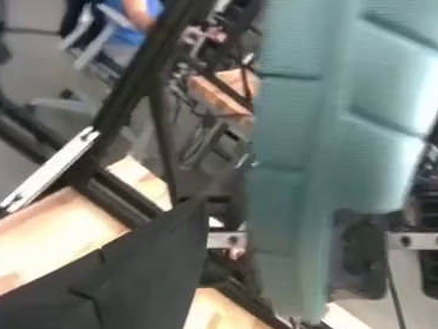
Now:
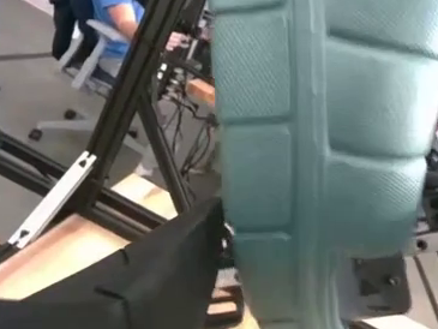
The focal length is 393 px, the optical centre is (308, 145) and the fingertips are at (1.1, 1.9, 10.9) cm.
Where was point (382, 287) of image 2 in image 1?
[362, 271]
